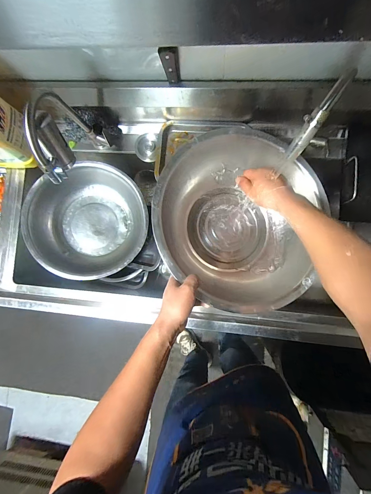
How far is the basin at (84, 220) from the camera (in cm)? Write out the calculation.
Opposite edges: (20, 220), (148, 220)
Actual size ≈ 38.6 cm
Apparent size = 148 - 20 = 128 px
Focal length ≈ 240 px
Depth = focal length × actual size / apparent size = 240 × 38.6 / 128 = 72.4 cm
